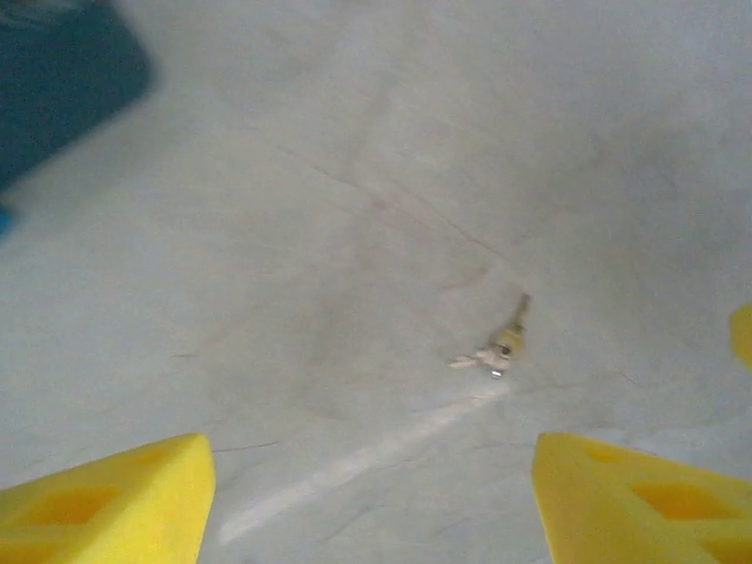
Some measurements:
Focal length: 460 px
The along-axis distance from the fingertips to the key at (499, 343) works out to 105 mm.
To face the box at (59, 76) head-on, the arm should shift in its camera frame up.
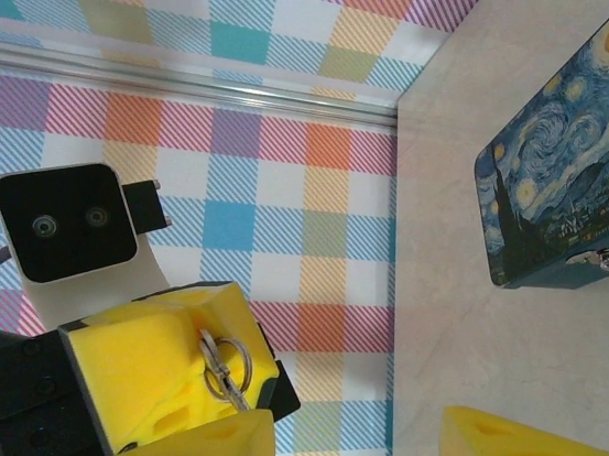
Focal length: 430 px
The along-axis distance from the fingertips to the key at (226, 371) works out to 19 mm.
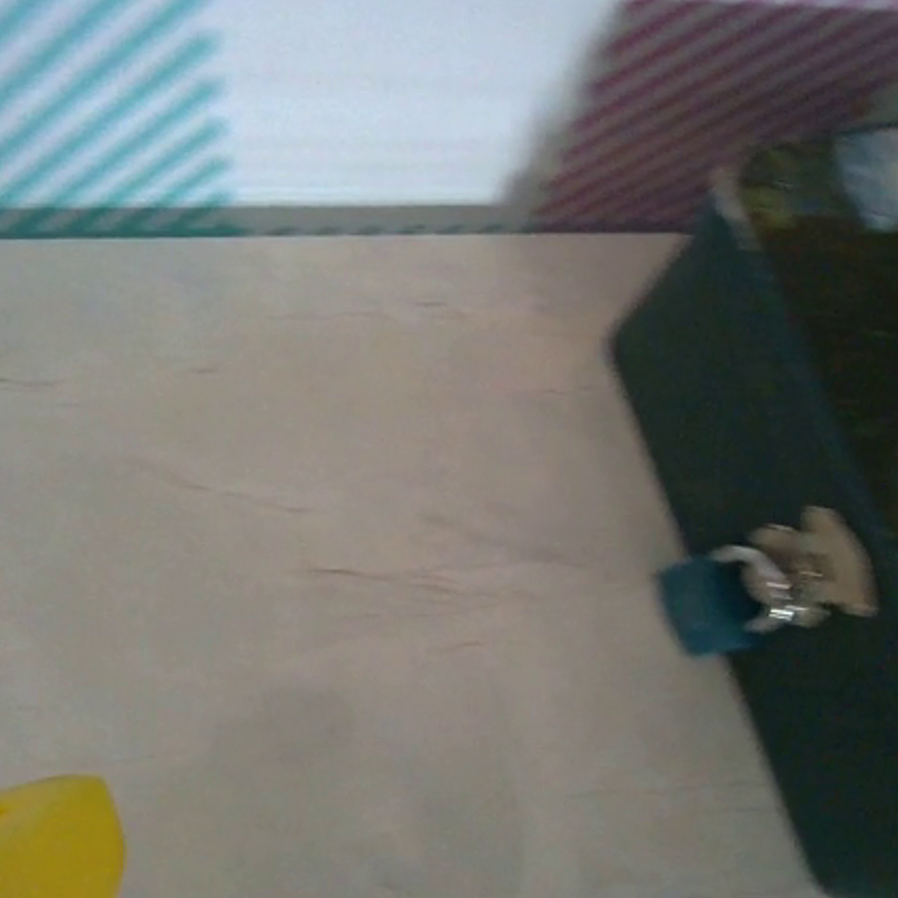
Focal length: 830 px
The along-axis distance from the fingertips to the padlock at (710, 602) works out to 106 mm.
